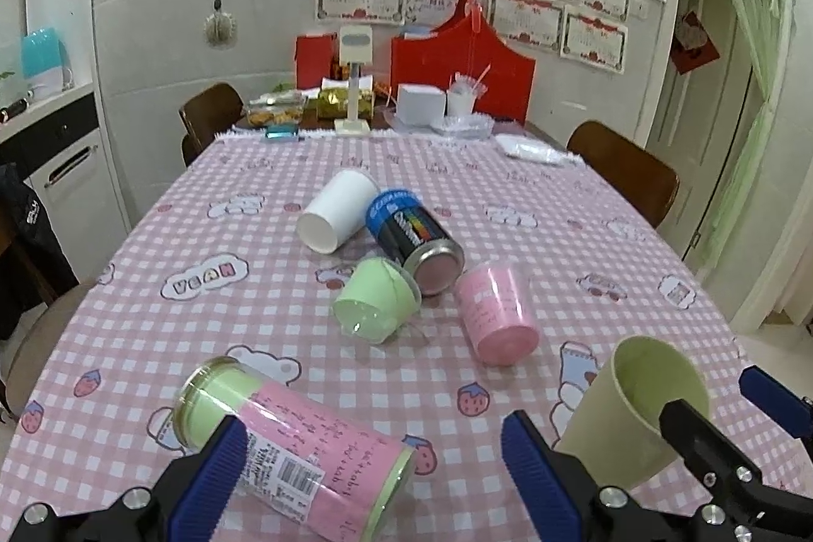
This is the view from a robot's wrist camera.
Operator: I'm about to grab the white paper cup at pixel (x=338, y=210). How wide is it?
Robot: Approximately 5.9cm.
Operator: Tell me if the small green cup at pixel (x=376, y=307) is wider than 13cm. True or false?
Robot: False.
Operator: Need depth of the blue can from the camera.
Robot: Approximately 34.0cm.
Operator: what is distance between the pink-and-green canister at pixel (x=300, y=455) and the counter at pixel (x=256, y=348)
Robot: Approximately 15.4cm.
Operator: How long do you think the pink cup at pixel (x=496, y=314) is?
Robot: Approximately 8.6cm.
